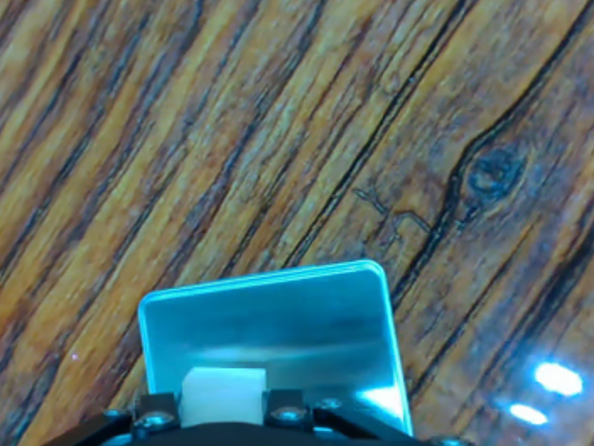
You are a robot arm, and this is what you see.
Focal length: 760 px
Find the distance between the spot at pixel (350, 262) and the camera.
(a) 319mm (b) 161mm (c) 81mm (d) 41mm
a
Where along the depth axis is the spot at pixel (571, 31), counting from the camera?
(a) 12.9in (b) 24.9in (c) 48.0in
a
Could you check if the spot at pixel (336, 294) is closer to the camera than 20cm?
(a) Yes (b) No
b
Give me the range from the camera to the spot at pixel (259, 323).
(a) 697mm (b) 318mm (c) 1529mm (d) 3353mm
b
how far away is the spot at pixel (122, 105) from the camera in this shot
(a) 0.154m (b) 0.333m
b
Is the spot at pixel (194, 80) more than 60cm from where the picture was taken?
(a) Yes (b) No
b
